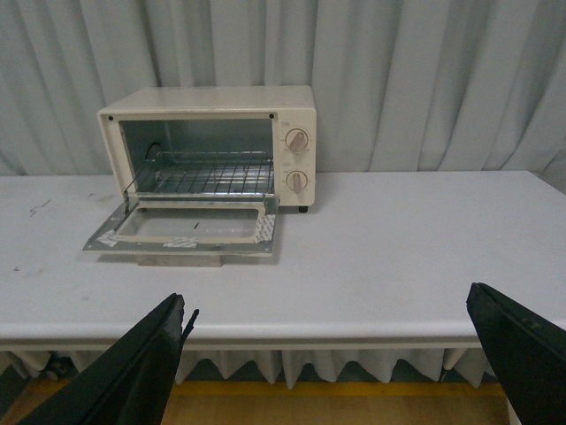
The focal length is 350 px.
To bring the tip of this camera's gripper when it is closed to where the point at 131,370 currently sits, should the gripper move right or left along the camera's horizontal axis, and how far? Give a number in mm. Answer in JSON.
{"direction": "left", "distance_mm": 39}

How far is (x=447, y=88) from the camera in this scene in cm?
73.2

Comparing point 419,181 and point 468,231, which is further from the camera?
point 419,181

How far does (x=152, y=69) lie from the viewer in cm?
69.7

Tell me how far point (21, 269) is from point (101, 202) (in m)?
0.224

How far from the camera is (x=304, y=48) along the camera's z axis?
26.82 inches

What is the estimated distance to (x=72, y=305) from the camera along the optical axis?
47.0cm

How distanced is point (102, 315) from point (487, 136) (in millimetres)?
801

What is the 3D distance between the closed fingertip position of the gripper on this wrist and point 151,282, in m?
0.456

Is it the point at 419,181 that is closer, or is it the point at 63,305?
the point at 63,305

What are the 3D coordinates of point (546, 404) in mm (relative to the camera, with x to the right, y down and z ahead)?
(56, 40, 75)

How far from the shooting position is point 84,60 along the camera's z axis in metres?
0.691

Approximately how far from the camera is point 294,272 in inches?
20.60

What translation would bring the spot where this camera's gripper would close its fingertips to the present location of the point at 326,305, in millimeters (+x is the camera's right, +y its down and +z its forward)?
(49, 94, 365)

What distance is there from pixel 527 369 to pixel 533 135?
0.866 meters

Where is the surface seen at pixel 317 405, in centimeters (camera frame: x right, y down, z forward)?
(10.0, 56.6, 104.7)

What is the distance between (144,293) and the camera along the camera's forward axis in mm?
487

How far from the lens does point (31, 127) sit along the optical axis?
780 mm

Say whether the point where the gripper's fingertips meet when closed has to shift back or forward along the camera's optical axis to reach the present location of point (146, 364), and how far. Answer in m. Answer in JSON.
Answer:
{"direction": "back", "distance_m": 0.023}

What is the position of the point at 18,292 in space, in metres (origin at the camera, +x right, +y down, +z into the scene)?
(-0.373, 0.107, 0.490)

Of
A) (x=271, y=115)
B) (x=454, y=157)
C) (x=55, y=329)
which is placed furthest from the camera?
(x=454, y=157)

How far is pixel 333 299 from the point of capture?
1.552 feet

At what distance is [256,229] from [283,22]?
0.398 metres

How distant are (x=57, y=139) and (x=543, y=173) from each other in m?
1.117

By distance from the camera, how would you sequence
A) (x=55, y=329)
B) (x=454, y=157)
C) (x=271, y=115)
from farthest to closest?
(x=454, y=157) > (x=271, y=115) > (x=55, y=329)

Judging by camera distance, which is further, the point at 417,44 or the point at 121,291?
the point at 417,44

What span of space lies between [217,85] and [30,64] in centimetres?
38.3
